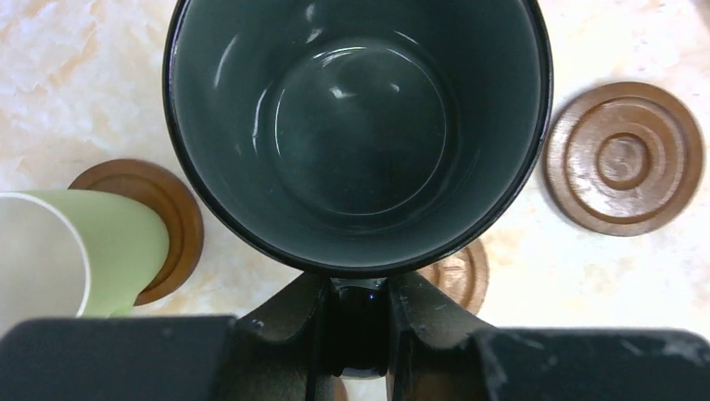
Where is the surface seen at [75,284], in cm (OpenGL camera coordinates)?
(-18.5, -5.6, -26.6)

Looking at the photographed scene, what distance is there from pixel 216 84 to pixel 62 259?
0.768 feet

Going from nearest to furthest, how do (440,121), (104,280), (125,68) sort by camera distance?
(440,121)
(104,280)
(125,68)

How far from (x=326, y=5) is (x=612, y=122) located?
24.5 centimetres

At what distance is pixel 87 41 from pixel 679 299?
0.484m

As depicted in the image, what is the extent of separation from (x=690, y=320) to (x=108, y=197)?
1.366 ft

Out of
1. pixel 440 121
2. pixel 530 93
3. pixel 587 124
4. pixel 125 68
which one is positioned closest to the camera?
pixel 530 93

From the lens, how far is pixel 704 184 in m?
0.284

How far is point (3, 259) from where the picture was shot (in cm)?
23.0

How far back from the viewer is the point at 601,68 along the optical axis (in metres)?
0.284

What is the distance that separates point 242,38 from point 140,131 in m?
0.231

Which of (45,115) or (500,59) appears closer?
(500,59)

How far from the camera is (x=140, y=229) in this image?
0.833ft

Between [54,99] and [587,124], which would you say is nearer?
[587,124]

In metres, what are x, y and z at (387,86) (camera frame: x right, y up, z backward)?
(0.011, 0.040, -0.139)

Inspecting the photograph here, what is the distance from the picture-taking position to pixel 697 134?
273mm

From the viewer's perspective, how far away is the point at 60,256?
0.266 metres

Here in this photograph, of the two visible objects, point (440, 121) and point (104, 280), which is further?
point (104, 280)

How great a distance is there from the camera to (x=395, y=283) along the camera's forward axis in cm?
10.1

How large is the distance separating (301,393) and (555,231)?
10.67 inches

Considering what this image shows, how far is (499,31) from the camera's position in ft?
0.334

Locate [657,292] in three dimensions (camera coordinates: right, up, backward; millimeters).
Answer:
(224, -68, -290)

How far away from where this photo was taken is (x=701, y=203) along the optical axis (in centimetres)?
28.5
